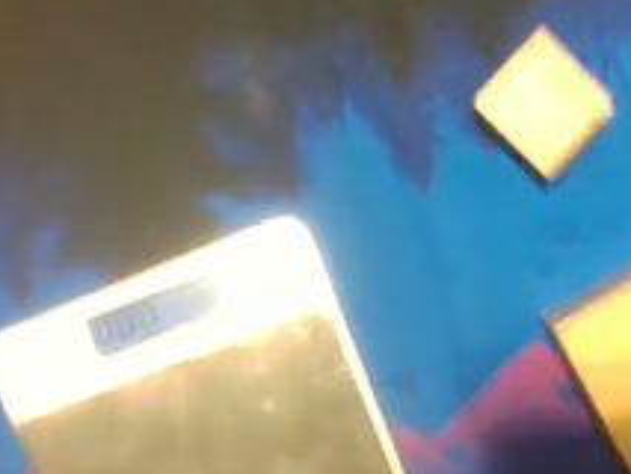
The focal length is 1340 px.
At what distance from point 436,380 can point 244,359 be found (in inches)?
2.42

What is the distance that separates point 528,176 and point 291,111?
3.06 inches

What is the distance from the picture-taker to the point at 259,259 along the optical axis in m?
0.42

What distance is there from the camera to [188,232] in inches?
16.83

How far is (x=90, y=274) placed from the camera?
0.43 metres

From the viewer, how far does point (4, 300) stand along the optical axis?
43.2 cm

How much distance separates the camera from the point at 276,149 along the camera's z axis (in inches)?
16.71

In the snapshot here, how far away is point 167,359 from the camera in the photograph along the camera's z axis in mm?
417

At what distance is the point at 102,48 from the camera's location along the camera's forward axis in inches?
16.79

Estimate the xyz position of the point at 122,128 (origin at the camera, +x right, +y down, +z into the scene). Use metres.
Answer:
(-0.060, -0.034, 0.427)

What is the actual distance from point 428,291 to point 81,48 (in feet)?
0.43

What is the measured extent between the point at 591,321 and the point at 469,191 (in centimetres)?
6.8

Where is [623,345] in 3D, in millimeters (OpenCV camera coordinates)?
(87, 31, 372)

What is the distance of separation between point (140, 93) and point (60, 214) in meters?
0.05

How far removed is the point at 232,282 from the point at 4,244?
0.07m

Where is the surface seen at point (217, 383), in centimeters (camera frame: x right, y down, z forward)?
(-3.0, 4.5, 41.5)

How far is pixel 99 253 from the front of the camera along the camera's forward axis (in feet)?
1.41

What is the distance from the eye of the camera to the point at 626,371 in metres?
0.37
